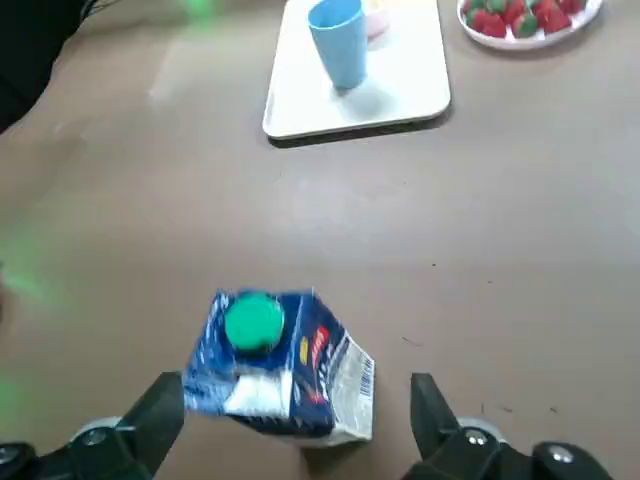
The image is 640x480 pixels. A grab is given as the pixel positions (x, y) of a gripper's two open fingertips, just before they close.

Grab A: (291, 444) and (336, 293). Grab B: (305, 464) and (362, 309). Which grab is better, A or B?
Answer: A

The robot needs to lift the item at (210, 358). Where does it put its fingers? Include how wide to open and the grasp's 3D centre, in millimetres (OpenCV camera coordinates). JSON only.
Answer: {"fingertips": [[264, 440], [307, 290]], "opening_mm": 89, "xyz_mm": [-20, 70, 230]}

